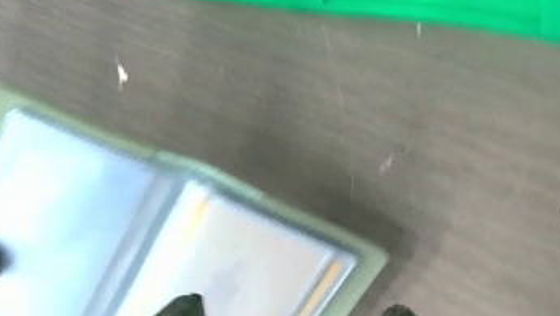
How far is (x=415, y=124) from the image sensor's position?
29.0 cm

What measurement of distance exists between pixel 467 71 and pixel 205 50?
15.0cm

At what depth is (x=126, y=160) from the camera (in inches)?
9.43

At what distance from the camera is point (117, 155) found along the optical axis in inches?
9.39

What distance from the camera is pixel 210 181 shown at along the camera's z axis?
24.8 centimetres

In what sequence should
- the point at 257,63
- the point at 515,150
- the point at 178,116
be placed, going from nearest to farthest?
the point at 515,150 → the point at 257,63 → the point at 178,116

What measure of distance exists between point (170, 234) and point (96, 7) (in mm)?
233

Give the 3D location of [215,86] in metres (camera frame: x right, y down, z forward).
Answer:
(-0.033, -0.036, 0.368)

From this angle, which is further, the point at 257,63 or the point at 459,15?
the point at 257,63

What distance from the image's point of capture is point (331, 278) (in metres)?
0.265

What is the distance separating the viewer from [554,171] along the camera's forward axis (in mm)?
251

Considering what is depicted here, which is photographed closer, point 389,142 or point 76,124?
point 76,124

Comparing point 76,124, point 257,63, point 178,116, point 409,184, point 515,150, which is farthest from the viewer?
point 178,116

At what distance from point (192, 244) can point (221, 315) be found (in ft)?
0.110

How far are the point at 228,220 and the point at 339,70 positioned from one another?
101 millimetres

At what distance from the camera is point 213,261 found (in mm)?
258

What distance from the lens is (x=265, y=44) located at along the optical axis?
346mm

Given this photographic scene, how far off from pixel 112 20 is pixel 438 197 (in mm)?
240

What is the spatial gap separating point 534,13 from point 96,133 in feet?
0.485

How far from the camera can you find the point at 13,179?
9.54 inches

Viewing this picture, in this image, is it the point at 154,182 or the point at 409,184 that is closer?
the point at 154,182

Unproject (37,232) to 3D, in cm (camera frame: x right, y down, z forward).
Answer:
(-8.6, 2.7, 25.1)

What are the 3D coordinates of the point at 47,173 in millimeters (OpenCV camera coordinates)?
(-79, 6, 240)
